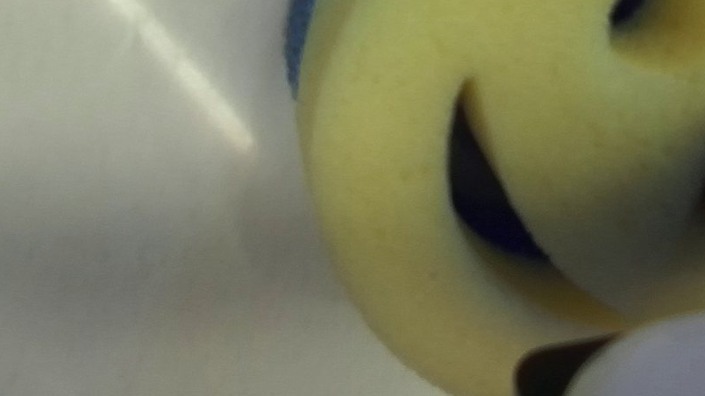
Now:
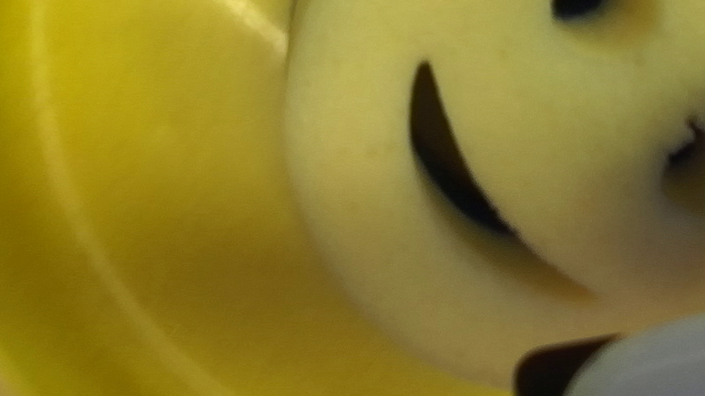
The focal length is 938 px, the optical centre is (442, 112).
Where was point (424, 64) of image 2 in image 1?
moved
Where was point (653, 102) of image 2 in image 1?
moved
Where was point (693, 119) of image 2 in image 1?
moved
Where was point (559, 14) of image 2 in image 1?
moved
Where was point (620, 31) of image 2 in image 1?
moved
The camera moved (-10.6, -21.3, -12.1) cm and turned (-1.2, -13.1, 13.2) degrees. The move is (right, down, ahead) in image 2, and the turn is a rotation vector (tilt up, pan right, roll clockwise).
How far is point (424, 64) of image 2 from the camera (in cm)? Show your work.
Match in image 1: it moved, so can't triangulate
Estimated depth ~ 15.8 cm
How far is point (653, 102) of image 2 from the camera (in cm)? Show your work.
Match in image 1: it moved, so can't triangulate
Estimated depth ~ 15.6 cm
